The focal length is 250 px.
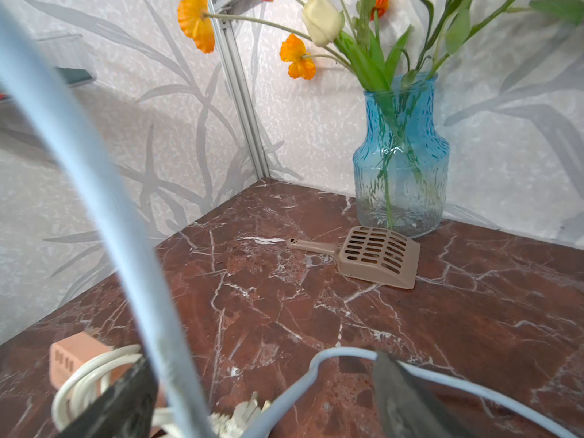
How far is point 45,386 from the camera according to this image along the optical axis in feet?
0.979

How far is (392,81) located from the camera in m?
0.353

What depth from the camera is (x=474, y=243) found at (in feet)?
1.178

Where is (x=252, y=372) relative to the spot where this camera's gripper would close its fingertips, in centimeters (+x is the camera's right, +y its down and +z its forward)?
(-3.5, 10.9, 17.7)

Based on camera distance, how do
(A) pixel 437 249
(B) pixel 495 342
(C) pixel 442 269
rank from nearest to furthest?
(B) pixel 495 342
(C) pixel 442 269
(A) pixel 437 249

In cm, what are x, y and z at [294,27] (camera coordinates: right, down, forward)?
(0.2, -32.8, 45.9)

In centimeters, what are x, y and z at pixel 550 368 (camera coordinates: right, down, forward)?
(21.6, 11.8, 23.4)

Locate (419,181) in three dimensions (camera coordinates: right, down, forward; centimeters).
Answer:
(17.4, -4.8, 36.5)

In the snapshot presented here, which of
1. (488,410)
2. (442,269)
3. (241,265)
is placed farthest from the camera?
(241,265)

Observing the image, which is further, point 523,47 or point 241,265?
point 241,265

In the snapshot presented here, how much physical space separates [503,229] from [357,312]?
25.9cm

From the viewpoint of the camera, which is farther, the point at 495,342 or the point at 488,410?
the point at 495,342

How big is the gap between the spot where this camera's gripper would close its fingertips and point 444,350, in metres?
0.237

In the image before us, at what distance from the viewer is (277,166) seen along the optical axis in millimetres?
698

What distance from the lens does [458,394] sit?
0.228m

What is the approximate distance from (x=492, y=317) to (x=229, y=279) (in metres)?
0.329

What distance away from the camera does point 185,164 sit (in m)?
0.583

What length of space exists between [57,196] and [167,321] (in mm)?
549

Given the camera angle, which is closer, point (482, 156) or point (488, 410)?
point (488, 410)

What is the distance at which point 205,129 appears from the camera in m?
0.597

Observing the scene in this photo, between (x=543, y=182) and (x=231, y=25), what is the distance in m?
0.615

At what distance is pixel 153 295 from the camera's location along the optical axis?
67 millimetres

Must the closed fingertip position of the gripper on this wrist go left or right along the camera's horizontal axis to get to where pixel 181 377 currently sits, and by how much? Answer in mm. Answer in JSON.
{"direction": "left", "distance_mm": 28}

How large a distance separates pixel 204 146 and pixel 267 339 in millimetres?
475

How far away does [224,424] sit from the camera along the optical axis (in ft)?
0.709

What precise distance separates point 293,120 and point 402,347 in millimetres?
466

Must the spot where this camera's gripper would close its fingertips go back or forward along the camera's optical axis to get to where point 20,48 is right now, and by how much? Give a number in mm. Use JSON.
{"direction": "back", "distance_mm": 45}
